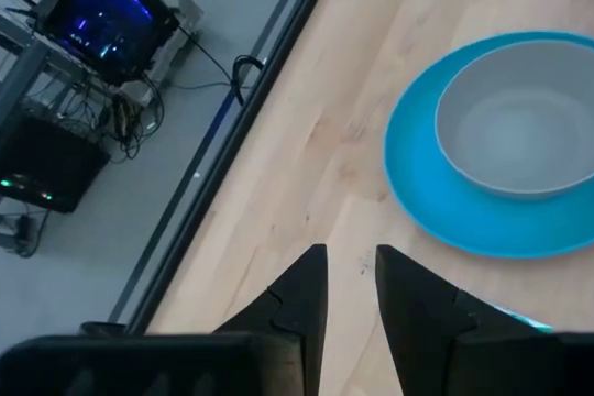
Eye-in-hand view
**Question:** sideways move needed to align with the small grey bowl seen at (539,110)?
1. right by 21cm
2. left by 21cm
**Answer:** 1

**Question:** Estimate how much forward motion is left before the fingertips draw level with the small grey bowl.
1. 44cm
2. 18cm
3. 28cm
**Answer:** 3

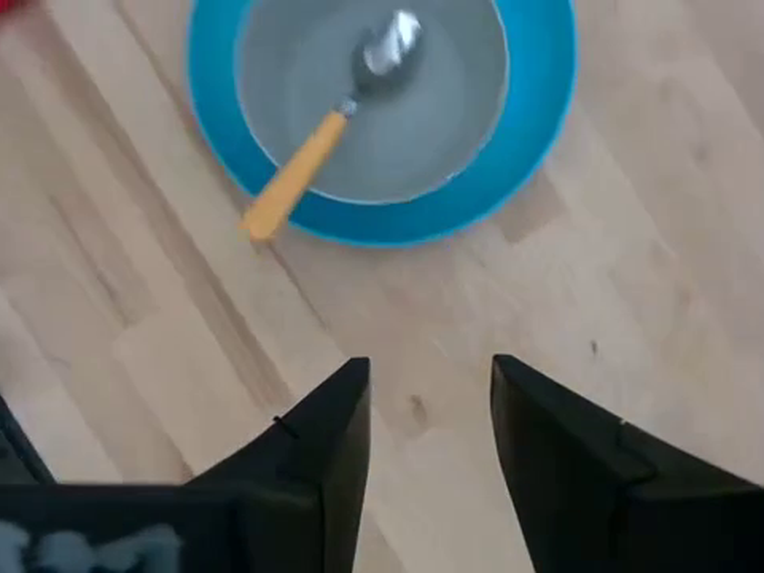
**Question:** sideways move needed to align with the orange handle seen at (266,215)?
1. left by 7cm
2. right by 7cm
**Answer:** 1

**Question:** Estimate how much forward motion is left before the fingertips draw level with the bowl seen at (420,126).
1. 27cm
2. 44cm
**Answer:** 1

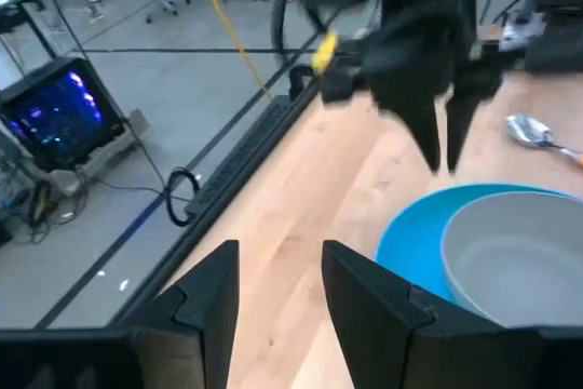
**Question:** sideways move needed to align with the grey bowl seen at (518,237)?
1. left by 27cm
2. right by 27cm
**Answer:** 2

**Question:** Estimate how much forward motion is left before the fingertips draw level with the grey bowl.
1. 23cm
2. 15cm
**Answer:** 1

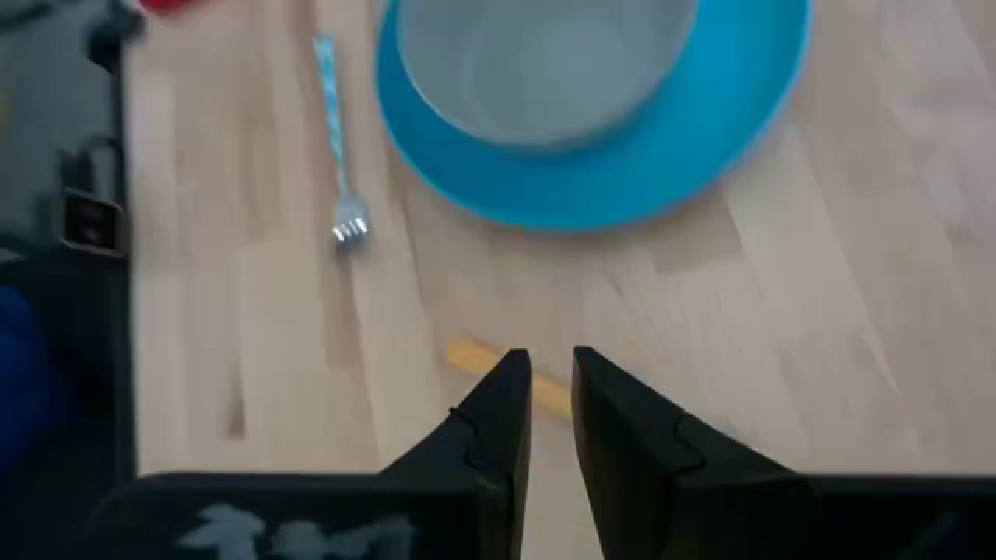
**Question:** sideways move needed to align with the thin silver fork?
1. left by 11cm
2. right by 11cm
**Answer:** 1

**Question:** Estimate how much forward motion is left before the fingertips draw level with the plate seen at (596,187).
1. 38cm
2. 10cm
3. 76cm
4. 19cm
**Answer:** 4

